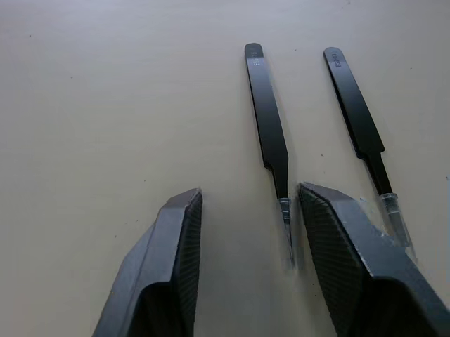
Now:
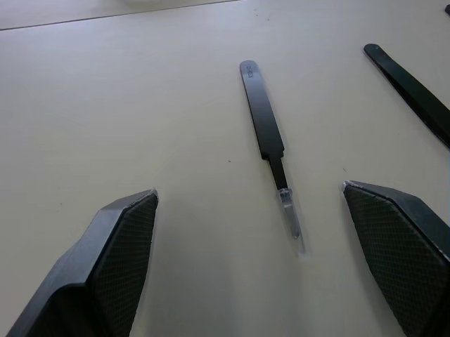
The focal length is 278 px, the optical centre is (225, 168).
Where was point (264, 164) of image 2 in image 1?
moved
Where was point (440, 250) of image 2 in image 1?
on the gripper
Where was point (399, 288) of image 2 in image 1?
on the gripper
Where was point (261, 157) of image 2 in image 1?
moved
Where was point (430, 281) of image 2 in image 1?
on the gripper
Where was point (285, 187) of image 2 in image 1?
moved
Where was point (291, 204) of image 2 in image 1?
moved
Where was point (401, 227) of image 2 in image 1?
on the gripper
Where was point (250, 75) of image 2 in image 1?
moved
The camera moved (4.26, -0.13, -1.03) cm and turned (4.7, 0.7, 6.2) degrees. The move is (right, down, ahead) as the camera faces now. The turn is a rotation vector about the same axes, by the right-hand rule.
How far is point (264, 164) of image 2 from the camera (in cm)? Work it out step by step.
Match in image 1: it moved, so can't triangulate
Depth ≈ 11.7 cm
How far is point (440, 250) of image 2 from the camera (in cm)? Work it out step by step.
Match in image 1: it moves with the camera, so can't triangulate
Depth ≈ 5.7 cm
